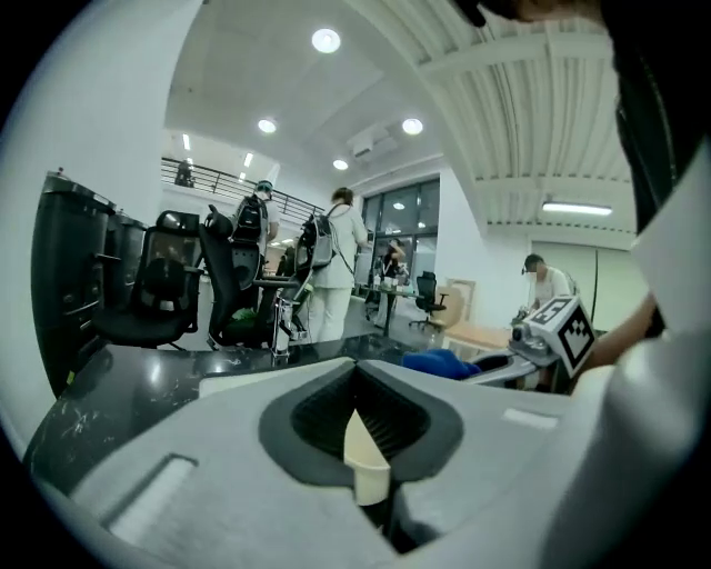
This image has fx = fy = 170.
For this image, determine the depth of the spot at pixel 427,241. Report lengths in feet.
~16.8ft
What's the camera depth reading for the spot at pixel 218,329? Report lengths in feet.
~2.5ft
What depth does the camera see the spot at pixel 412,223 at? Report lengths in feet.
~18.1ft
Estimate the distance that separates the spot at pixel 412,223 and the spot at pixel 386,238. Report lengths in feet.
~3.8ft
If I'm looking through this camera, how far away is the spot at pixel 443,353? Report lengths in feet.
~0.6ft
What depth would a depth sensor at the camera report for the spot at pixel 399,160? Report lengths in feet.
~16.5ft
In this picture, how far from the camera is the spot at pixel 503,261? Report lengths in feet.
~10.6ft
